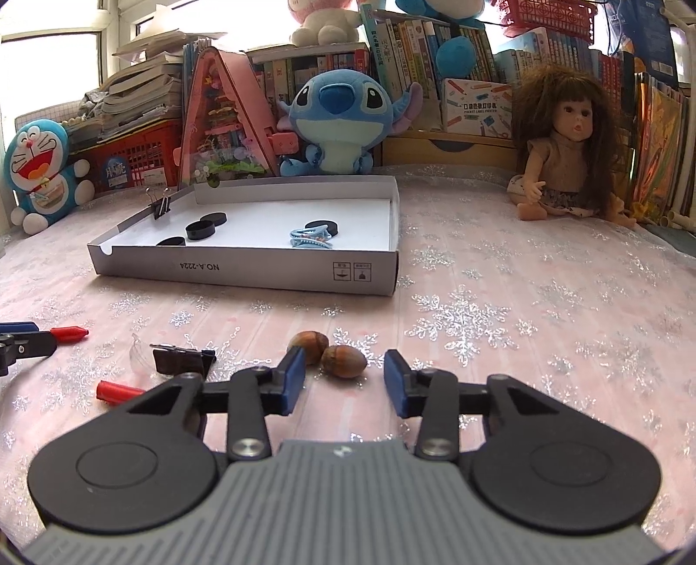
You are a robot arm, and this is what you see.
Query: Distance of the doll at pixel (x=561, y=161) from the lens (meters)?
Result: Close to 0.370 meters.
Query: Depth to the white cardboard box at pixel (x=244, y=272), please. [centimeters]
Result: I'd say 23.6 centimeters.
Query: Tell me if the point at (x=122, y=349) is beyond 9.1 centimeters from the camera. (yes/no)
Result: Yes
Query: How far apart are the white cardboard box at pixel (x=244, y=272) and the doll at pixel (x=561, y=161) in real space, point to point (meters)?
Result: Estimated: 0.444 meters.
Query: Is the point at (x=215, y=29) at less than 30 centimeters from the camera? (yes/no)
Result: No
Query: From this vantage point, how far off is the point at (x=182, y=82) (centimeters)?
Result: 48.2 centimeters from the camera.
